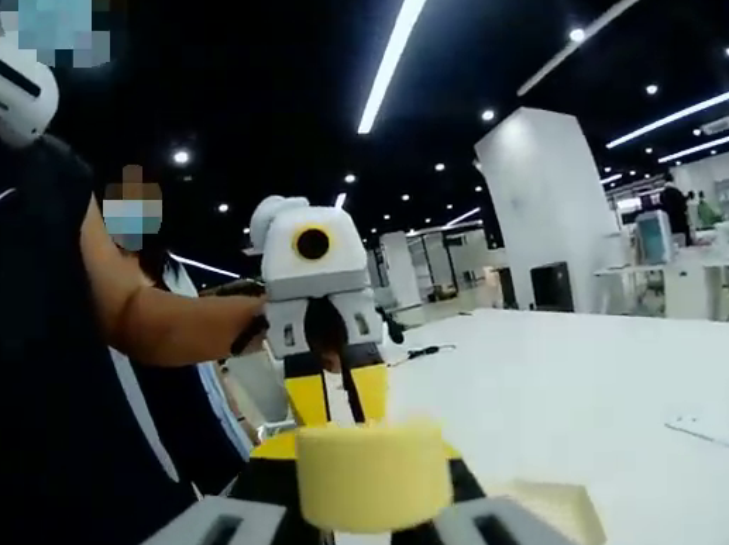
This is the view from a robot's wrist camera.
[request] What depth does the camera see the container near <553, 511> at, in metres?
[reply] 0.23
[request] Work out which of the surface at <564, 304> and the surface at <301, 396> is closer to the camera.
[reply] surface at <301, 396>
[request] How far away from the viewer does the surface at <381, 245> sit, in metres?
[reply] 5.40
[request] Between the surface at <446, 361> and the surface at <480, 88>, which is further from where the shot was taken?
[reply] surface at <480, 88>
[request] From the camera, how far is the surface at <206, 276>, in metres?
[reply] 4.70
